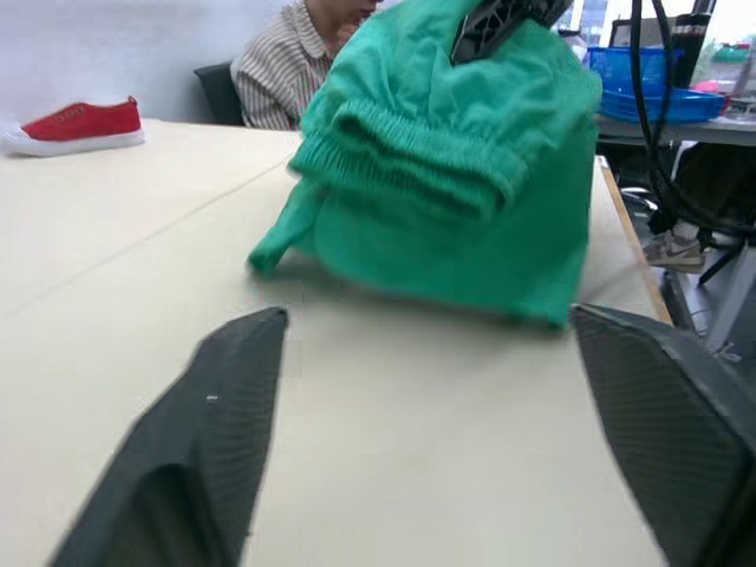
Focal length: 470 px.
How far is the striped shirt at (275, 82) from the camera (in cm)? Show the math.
Physical span ≈ 23.2 cm
Endpoints: (243, 117), (319, 38)
Apparent span = √((319 - 243)² + (117 - 38)²) = 110 px
Distance = focal length · physical span / apparent span = 470 · 23.2 / 110 = 99.1 cm
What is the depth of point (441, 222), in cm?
26.0
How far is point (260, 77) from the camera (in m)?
0.963
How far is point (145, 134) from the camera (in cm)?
75.2
